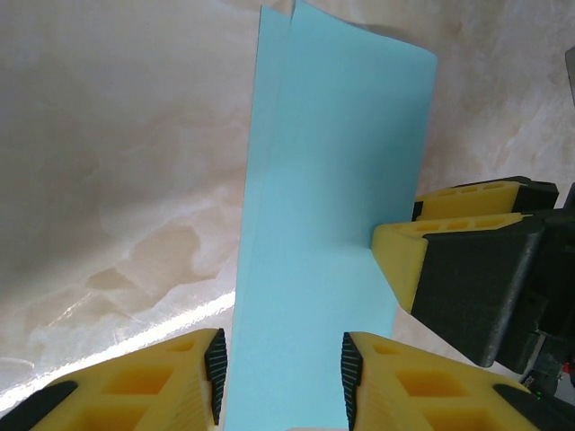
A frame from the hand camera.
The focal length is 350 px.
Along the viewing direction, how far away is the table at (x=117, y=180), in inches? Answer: 5 in
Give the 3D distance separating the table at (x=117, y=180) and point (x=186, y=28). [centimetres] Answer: 6 cm
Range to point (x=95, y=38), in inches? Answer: 4 in
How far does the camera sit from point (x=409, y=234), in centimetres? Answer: 15 cm
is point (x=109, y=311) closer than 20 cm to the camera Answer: Yes
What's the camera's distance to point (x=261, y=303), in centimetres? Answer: 16 cm
